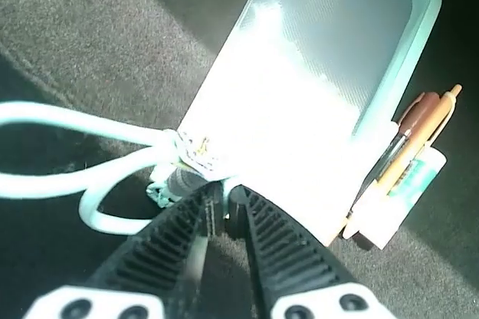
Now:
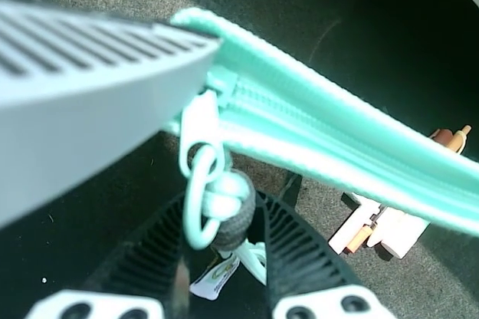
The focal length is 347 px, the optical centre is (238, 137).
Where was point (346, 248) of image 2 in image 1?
hidden
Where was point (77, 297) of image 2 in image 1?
on the gripper
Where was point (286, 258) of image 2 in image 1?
on the gripper
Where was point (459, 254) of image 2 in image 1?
[449, 234]
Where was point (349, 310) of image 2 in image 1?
on the gripper
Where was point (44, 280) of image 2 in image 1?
out of view
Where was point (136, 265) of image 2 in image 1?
on the gripper
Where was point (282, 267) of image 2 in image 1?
on the gripper
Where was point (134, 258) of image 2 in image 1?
on the gripper
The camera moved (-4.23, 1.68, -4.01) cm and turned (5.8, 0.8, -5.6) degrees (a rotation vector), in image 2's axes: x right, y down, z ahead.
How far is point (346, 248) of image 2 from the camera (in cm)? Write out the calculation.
In image 1: hidden, so can't triangulate
Depth ≈ 27.1 cm
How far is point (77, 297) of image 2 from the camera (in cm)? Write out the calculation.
In image 1: it moves with the camera, so can't triangulate
Depth ≈ 7.3 cm
